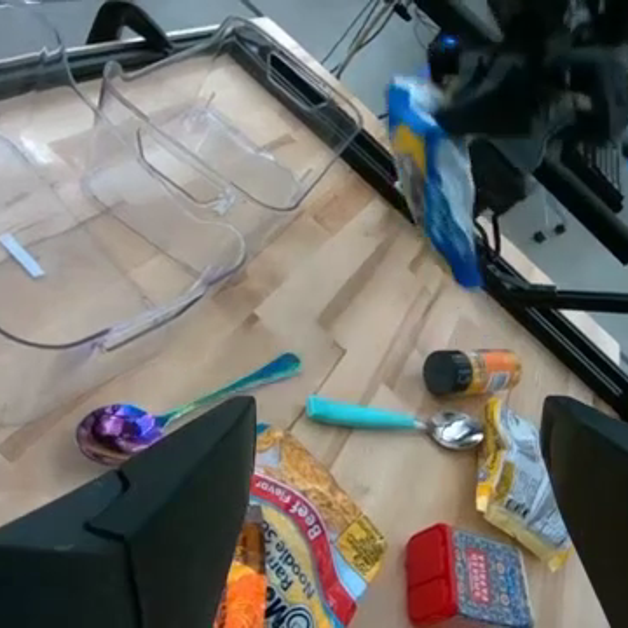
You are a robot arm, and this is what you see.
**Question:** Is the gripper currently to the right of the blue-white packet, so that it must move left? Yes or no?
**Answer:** No.

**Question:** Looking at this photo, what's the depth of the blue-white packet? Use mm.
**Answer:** 374 mm.

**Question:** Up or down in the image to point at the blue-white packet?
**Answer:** Up.

